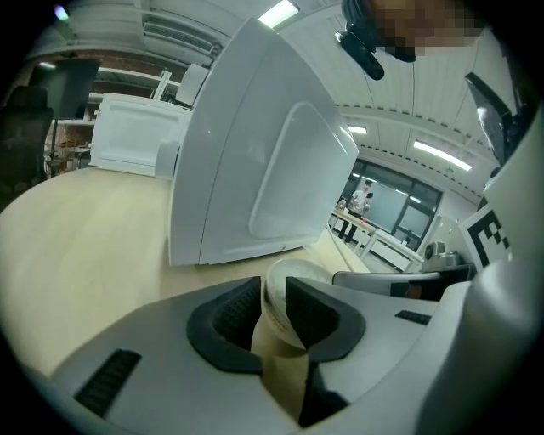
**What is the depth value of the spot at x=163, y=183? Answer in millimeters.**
It's roughly 328 millimetres from the lens.

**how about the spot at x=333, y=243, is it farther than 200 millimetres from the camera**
yes

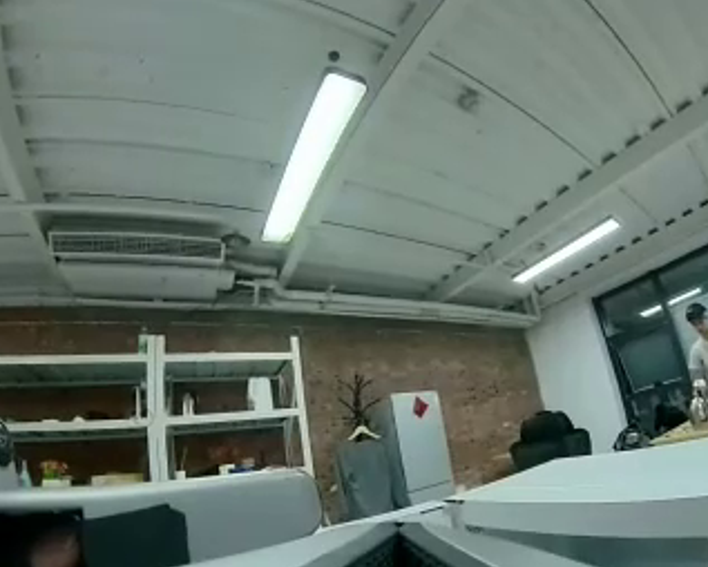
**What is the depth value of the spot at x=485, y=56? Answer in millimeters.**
It's roughly 1702 millimetres from the lens.

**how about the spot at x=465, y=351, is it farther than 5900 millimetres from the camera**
no

